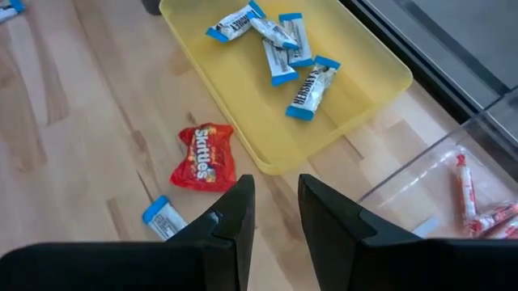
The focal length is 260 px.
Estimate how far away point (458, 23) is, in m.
0.376
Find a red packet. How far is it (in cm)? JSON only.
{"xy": [202, 158], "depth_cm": 29.0}
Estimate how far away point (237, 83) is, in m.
0.345
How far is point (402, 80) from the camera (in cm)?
27.8
